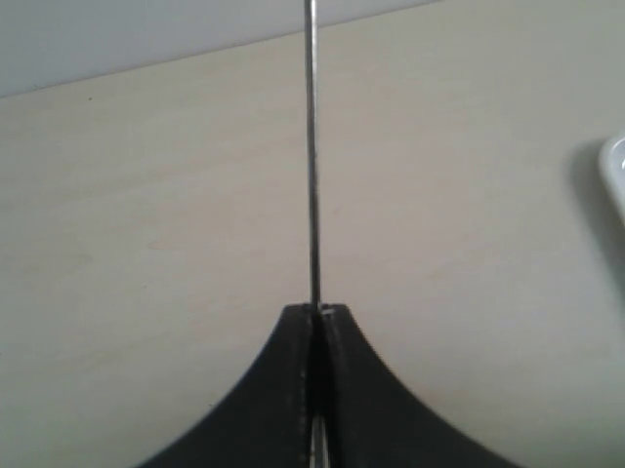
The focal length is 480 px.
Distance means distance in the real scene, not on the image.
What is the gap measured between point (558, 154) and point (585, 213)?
4.3cm

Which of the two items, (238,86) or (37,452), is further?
(238,86)

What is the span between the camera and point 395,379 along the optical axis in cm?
8.3

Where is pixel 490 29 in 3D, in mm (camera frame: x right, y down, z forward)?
(134, -136, 362)

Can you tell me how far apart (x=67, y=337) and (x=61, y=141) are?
0.455 feet

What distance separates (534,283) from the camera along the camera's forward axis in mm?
274

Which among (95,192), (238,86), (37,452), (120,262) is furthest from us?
(238,86)

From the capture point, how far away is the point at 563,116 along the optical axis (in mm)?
324

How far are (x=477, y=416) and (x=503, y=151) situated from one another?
16.4cm

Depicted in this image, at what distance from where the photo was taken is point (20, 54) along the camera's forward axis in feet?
1.09

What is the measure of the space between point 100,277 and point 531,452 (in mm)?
252

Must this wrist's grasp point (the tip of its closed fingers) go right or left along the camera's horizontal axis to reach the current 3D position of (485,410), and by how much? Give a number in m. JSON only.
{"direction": "right", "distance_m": 0.087}

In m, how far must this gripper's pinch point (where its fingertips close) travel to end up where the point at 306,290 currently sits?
0.16

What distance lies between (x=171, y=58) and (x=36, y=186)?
0.437ft

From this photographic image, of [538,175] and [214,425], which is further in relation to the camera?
[538,175]

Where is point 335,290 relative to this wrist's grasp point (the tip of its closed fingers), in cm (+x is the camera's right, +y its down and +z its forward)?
(1.3, 1.3, 15.9)

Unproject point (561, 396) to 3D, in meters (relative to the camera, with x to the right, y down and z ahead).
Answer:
(0.128, 0.094, 0.248)

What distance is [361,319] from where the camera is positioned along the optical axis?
270 mm

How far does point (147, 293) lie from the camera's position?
283 mm

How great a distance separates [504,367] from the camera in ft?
0.84

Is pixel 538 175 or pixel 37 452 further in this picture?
pixel 538 175

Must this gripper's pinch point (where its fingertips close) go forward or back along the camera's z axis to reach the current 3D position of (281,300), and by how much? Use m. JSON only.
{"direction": "forward", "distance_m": 0.157}

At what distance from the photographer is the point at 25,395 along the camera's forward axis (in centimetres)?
26.1

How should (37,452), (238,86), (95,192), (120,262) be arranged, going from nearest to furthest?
(37,452) < (120,262) < (95,192) < (238,86)

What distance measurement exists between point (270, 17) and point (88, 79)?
0.14 metres

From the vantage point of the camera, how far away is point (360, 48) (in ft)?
1.18

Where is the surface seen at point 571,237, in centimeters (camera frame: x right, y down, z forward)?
(15.4, 1.5, 28.6)
